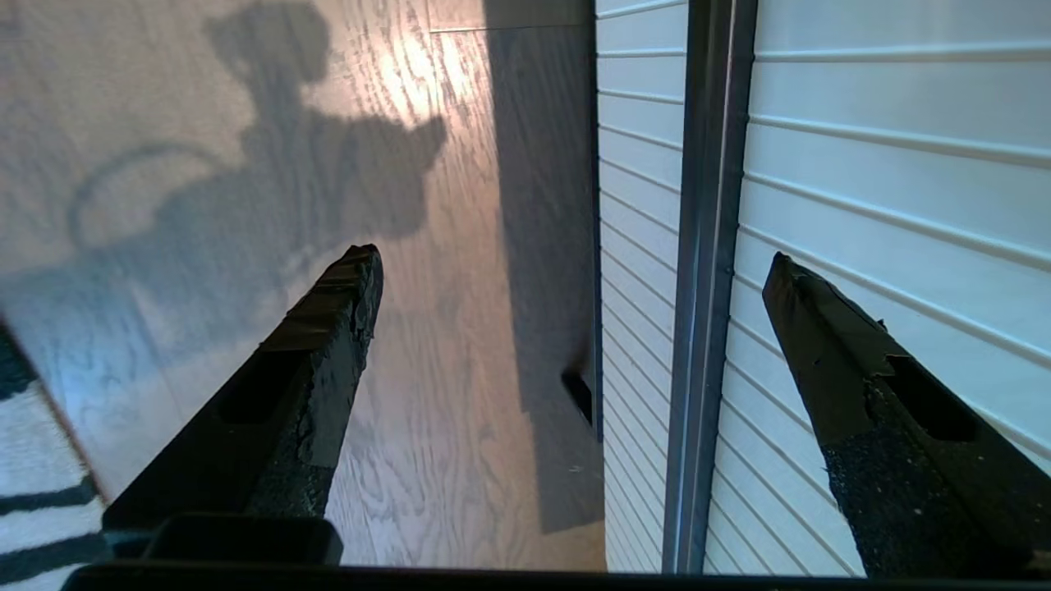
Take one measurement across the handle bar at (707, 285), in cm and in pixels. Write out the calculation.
Actual size: about 2.4 cm
Edges: (676, 284), (731, 287)
Size in the image = sqrt((731 - 676)^2 + (287 - 284)^2) = 55 px
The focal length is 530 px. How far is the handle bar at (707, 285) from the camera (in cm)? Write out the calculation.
Depth = focal length * actual size / size in the image = 530 * 2.4 / 55 = 23.1 cm
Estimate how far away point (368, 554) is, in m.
0.582
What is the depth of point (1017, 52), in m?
0.110
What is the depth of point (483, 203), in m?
0.469
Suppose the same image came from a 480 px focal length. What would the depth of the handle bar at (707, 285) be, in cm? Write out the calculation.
Depth = focal length * actual size / size in the image = 480 * 2.4 / 55 = 20.9 cm
